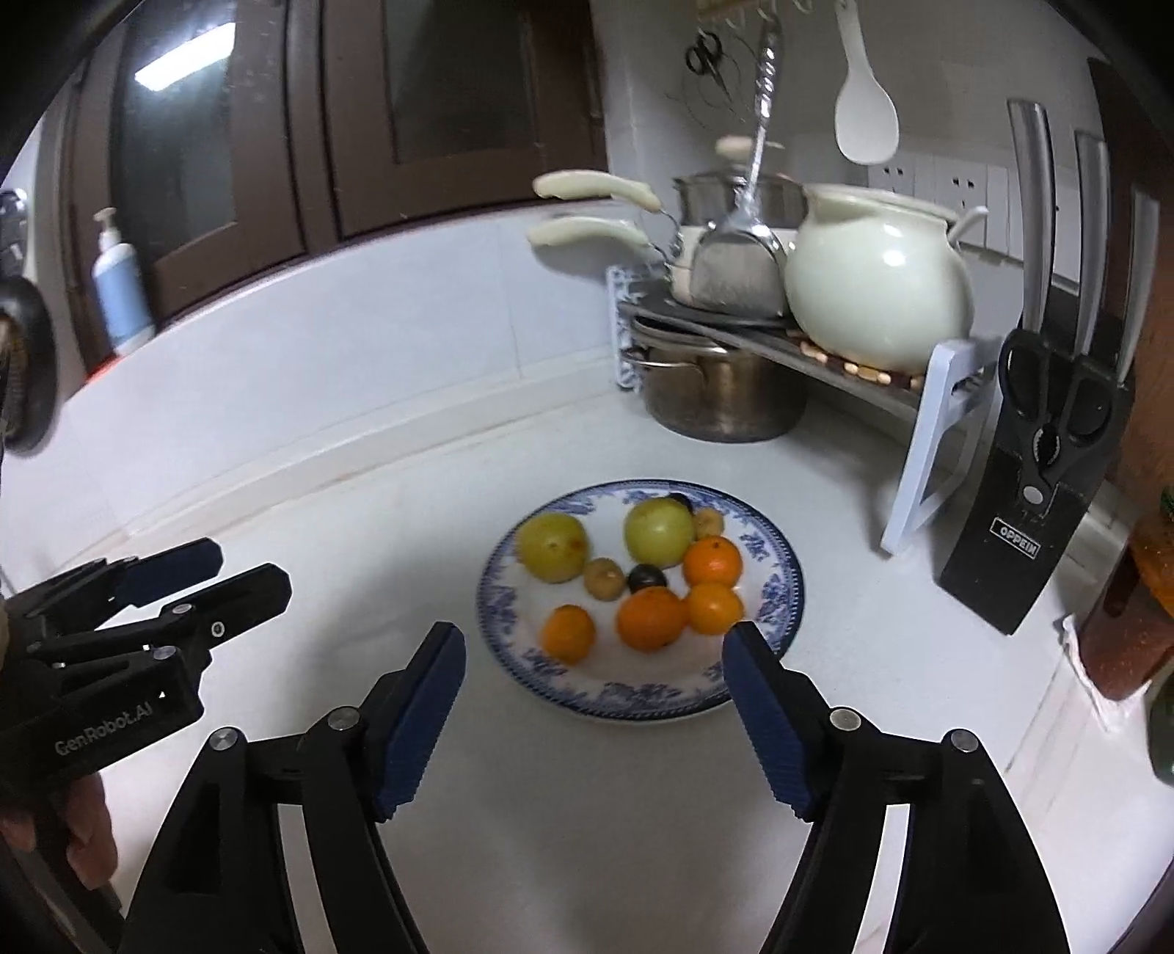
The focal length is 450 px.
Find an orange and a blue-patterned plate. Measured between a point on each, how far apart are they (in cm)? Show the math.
Orange: pixel (650, 621), depth ~ 24.0 cm
Blue-patterned plate: pixel (617, 680), depth ~ 23.7 cm
Offset in the image plane ~ 3.8 cm
Depth offset = 24.0 - 23.7 = 0.3 cm
Total distance = sqrt(offset in the image plane**2 + depth offset**2) = sqrt(3.8**2 + 0.3**2) = 3.8 cm
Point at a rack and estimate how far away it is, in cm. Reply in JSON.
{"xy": [960, 376], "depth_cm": 20.3}
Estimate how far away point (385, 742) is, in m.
0.067
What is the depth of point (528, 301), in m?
0.478
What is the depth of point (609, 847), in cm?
16.6
